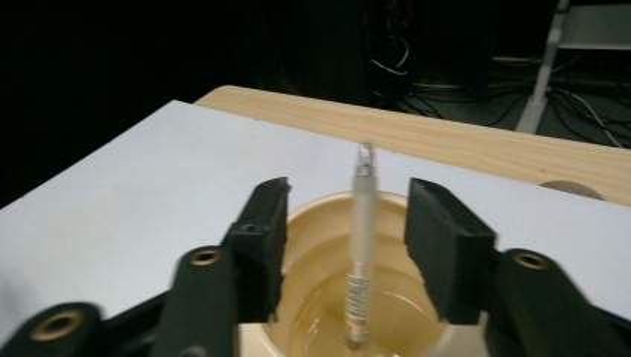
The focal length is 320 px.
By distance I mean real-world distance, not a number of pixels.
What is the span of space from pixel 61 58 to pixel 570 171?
92.5 cm

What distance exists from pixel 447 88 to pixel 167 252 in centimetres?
154.4

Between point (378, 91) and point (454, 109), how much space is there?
358 mm

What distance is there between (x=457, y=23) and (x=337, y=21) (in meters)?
0.51

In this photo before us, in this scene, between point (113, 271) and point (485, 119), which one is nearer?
point (113, 271)

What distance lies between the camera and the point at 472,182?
10.69 inches

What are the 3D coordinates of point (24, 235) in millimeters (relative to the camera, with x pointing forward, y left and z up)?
(356, 322, -64)

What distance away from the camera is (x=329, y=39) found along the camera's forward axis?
1228 millimetres

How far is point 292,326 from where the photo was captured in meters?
0.18

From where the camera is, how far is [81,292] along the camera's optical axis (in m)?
0.28

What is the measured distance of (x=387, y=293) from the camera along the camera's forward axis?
210 mm

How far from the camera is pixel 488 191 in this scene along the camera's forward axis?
0.26 m

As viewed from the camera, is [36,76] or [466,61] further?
[466,61]

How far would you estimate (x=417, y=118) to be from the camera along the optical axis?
1.281 ft

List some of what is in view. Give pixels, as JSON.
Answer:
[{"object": "pen", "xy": [360, 246]}]

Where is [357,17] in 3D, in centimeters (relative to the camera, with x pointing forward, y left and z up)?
(113.4, -15.1, 56.8)

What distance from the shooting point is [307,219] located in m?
0.16

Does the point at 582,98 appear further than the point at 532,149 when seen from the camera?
Yes
